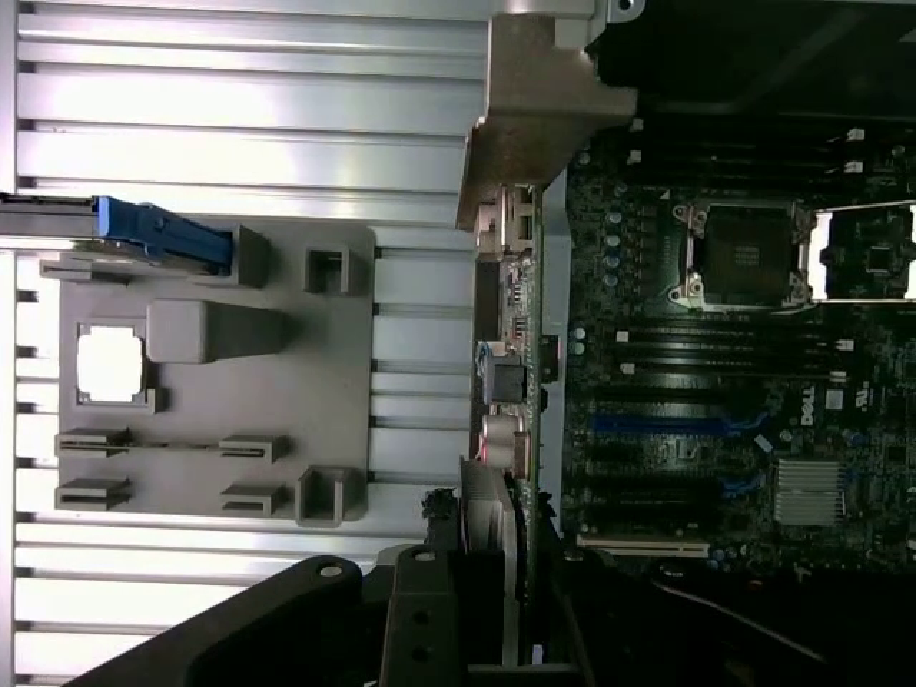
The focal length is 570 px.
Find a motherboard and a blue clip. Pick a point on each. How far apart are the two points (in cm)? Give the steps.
Motherboard: at (742, 342), depth ≈ 37.9 cm
Blue clip: at (150, 228), depth ≈ 26.0 cm
Gap in the image plane ≈ 33.9 cm
Depth gap = 37.9 − 26.0 = 11.9 cm
Total distance = √(gap in the image plane² + depth gap²) = √(33.9² + 11.9²) = 35.9 cm
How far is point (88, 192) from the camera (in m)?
0.397
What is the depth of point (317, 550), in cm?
40.6
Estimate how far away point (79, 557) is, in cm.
40.8
